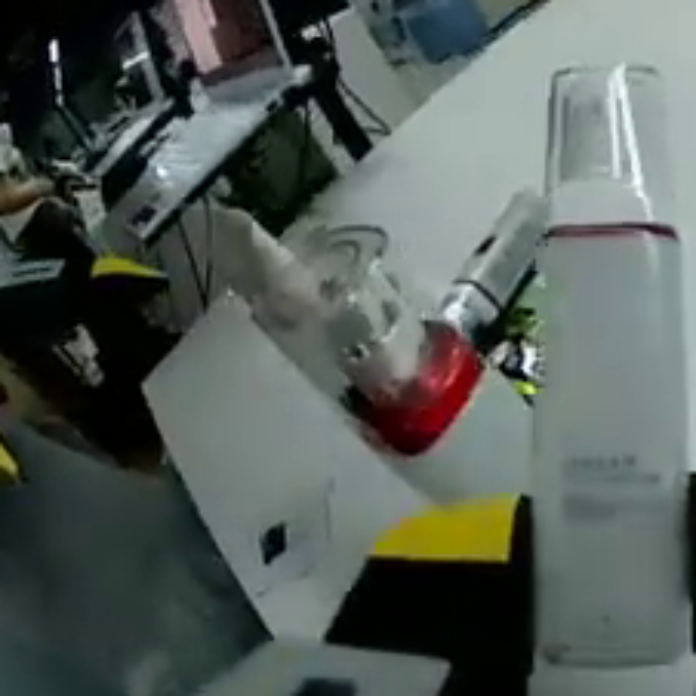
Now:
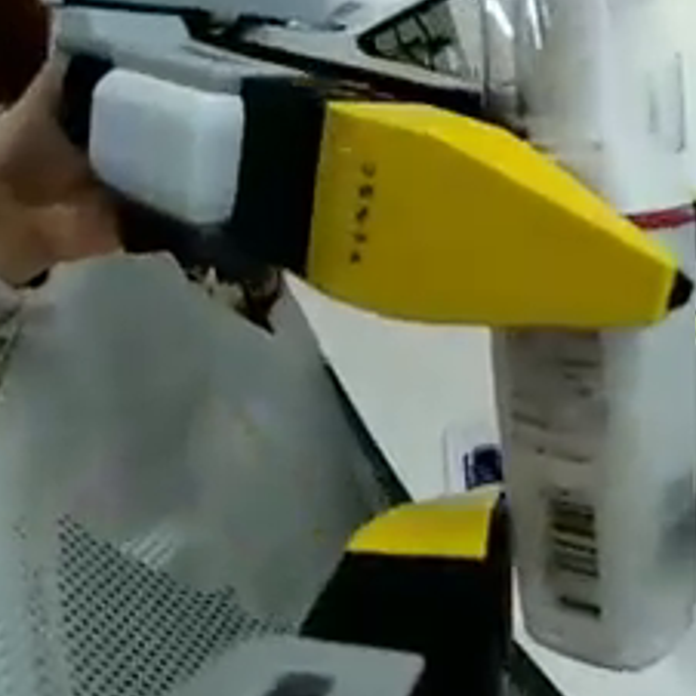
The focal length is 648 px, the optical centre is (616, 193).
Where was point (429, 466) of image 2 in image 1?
[242, 543]
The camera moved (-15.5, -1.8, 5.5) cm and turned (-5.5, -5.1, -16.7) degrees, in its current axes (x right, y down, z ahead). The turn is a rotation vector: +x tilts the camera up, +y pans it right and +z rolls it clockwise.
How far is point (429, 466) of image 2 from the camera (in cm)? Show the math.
In image 1: (242, 543)
Lens distortion: too large to triangulate
Estimated depth: about 28.0 cm
